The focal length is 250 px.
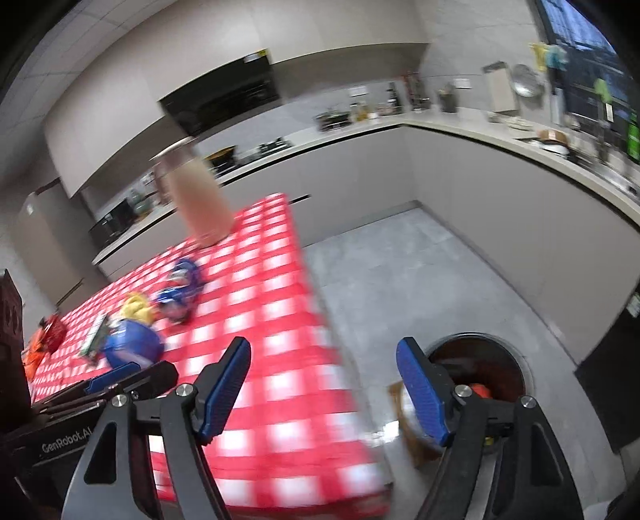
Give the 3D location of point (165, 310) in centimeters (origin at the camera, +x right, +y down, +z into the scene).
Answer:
(-25.5, 5.6, 33.9)

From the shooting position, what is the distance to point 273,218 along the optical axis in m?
0.55

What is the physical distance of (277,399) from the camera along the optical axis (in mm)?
222

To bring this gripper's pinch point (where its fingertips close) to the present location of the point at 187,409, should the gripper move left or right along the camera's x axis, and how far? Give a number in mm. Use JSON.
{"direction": "left", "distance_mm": 48}

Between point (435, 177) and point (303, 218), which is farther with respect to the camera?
point (303, 218)

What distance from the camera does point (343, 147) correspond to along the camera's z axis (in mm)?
1608

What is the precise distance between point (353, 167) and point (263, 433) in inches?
71.92

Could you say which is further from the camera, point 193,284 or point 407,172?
point 407,172

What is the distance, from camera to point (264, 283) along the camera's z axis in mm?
373

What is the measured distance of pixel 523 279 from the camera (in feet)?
3.29

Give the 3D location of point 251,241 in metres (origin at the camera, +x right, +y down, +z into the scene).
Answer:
(-0.148, -0.072, 0.496)

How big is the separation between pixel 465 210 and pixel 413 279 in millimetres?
576

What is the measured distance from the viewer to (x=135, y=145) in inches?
60.89

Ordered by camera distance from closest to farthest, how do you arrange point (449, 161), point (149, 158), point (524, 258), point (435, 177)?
1. point (524, 258)
2. point (449, 161)
3. point (435, 177)
4. point (149, 158)

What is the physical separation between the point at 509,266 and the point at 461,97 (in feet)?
4.64

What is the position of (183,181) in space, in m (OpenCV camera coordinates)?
(-0.304, -0.206, 0.444)

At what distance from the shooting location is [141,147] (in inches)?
62.92

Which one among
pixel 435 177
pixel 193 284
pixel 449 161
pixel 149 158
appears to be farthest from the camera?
pixel 149 158

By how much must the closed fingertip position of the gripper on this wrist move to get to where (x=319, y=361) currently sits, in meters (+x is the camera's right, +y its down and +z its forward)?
(-0.004, 0.054, 0.118)

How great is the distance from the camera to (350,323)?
137.5 centimetres

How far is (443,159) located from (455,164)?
0.422 feet

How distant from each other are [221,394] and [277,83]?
2240 mm

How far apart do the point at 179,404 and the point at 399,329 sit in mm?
1295

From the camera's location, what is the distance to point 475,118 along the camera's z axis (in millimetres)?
1213

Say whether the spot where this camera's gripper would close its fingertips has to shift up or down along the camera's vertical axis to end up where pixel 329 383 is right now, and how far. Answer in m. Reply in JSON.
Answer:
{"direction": "down", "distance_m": 0.070}

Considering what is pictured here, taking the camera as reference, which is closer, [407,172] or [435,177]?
[435,177]

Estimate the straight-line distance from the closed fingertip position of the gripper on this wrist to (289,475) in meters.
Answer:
0.14
